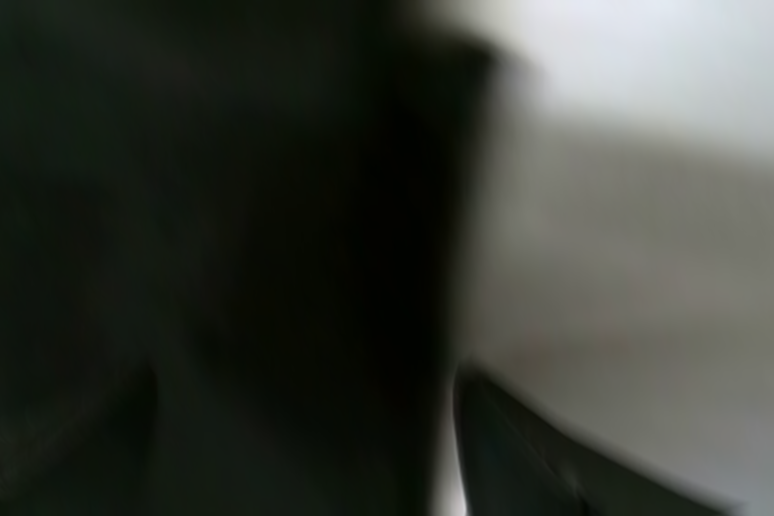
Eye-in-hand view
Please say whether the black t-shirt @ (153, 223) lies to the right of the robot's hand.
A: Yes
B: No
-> B: No
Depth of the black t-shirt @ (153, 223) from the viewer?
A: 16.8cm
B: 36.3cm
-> A: 16.8cm
